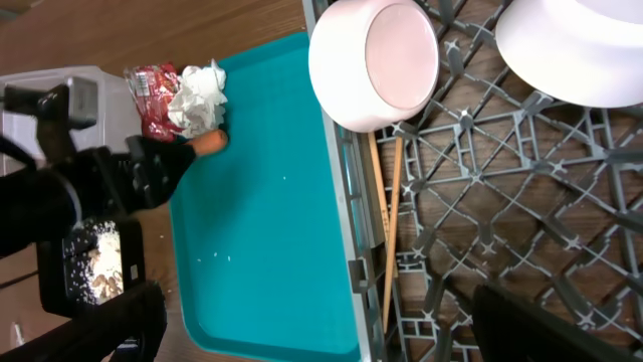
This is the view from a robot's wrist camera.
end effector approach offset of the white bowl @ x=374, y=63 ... 7.3 inches
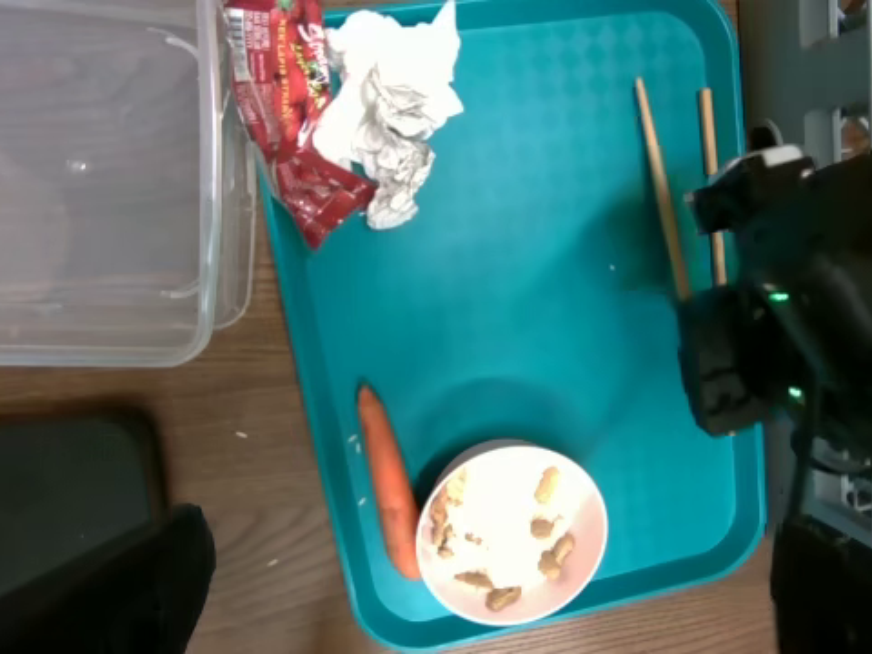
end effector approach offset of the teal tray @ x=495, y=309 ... 11.0 inches
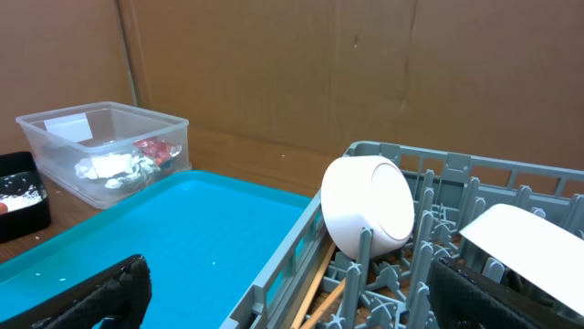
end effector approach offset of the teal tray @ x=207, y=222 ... 11.3 inches
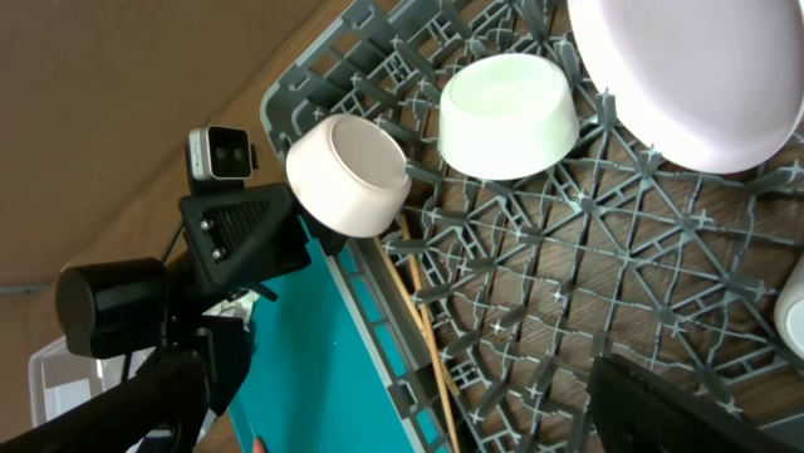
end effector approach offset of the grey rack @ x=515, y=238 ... 11.2 inches
